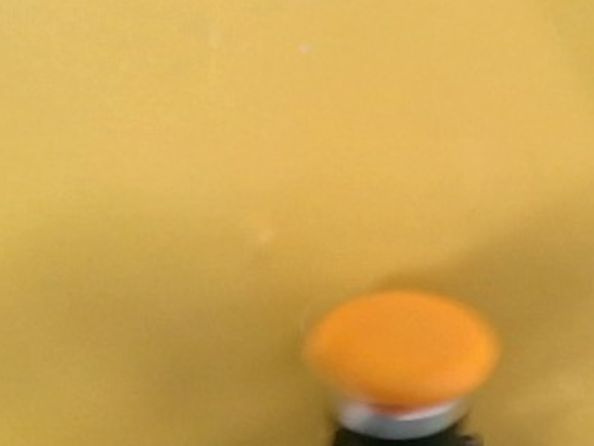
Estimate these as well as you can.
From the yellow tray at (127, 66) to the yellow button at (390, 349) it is 8.0 cm.
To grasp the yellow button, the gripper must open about 3.9 cm.
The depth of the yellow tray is 17.0 cm.
